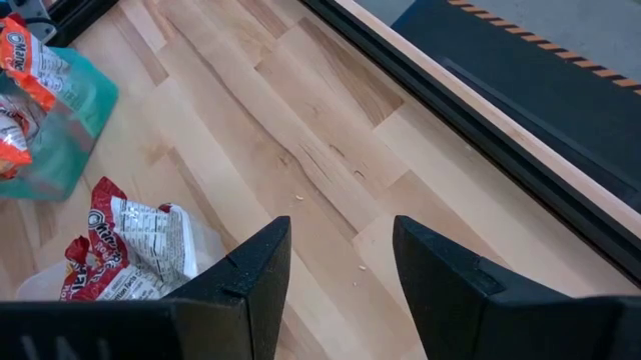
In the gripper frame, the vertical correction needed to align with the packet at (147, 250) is 8.0 cm down.
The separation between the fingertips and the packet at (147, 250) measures 19.6 cm.
